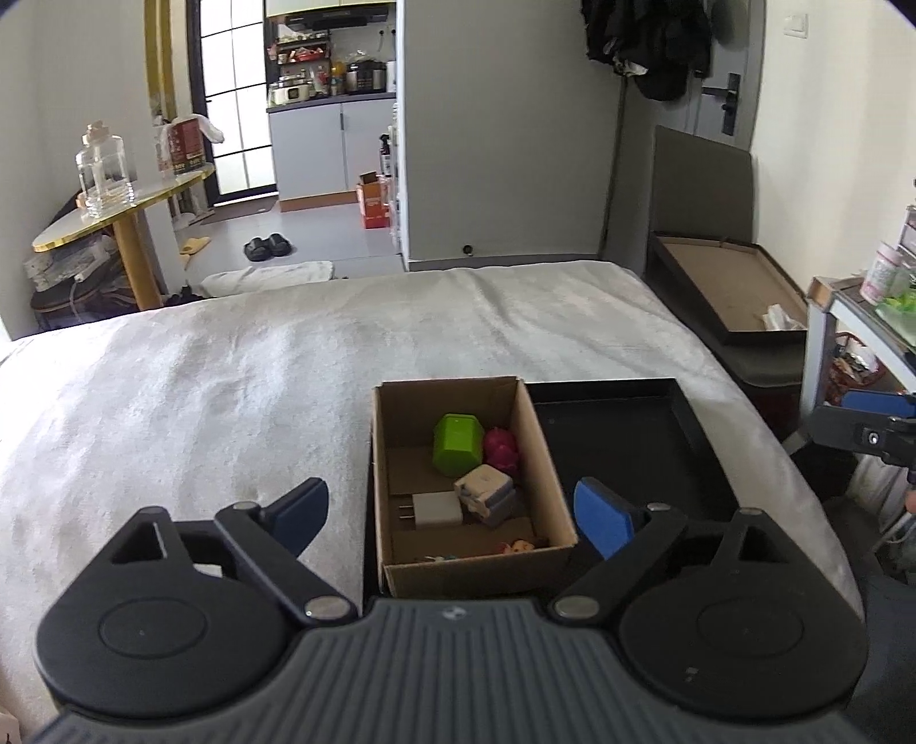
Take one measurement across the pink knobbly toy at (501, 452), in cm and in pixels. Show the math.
Physical size ≈ 3.6 cm
Edges: (482, 452), (519, 452)
Size in pixels = 519 - 482 = 37 px
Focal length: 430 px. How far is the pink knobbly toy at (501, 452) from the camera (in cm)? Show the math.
Depth = focal length * physical size / size in pixels = 430 * 3.6 / 37 = 41.8 cm
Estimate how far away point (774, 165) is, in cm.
75.2
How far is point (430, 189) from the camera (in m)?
1.515
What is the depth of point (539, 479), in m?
0.359
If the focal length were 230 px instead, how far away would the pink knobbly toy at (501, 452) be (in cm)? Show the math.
Depth = focal length * physical size / size in pixels = 230 * 3.6 / 37 = 22.4 cm
